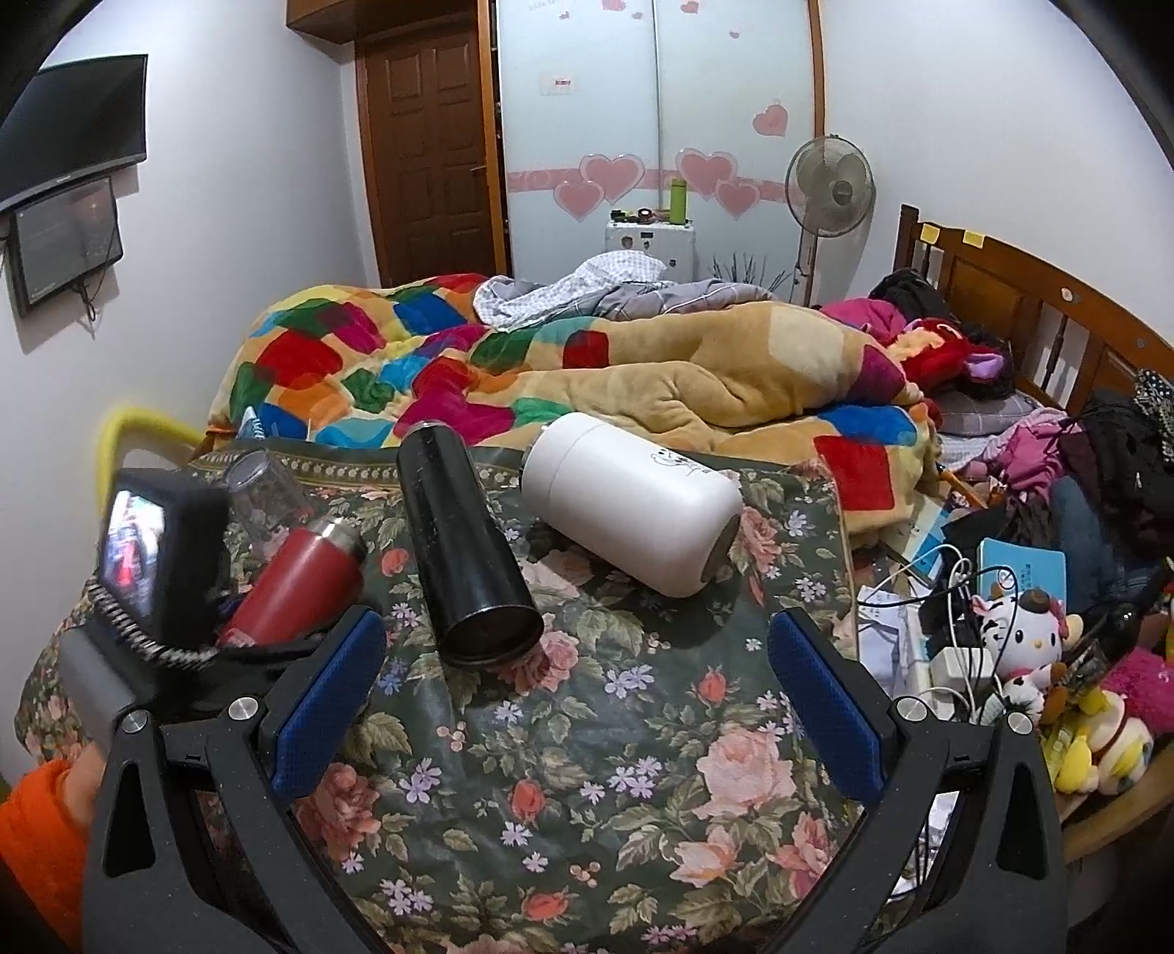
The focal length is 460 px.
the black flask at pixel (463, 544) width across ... 5.7 cm
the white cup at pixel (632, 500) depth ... 25.6 cm
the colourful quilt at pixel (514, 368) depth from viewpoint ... 74.8 cm
